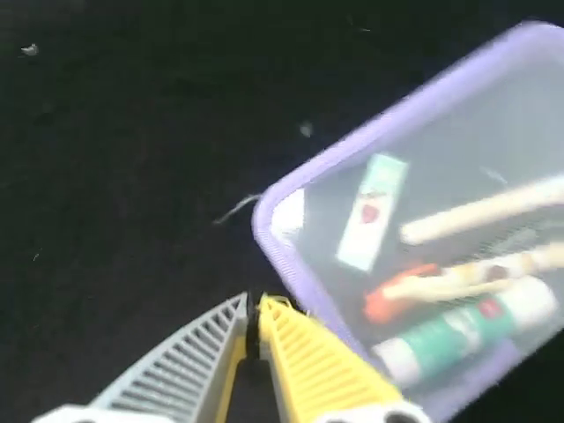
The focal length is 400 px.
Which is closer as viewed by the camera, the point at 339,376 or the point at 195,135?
the point at 339,376

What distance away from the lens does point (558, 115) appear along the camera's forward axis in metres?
0.227

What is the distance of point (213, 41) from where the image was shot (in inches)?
9.33

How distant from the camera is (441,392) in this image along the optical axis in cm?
18.2

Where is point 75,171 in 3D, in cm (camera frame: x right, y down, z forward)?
(-10.5, -1.9, 21.3)

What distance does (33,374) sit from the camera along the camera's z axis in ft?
0.606

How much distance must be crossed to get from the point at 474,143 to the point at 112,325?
211 mm

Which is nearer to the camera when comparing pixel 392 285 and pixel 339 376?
pixel 339 376

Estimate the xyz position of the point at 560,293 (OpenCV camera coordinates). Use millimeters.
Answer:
(142, 42, 197)

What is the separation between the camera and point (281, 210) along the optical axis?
0.208 m

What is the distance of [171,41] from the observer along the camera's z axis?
9.32 inches

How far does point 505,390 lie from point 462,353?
0.028m

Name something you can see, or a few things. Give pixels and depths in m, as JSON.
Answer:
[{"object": "green-and-white glue stick", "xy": [463, 333], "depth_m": 0.187}]

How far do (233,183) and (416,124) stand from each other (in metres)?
0.107

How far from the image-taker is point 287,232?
0.205 m

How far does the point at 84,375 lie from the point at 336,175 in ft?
0.511

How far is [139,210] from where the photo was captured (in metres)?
0.208
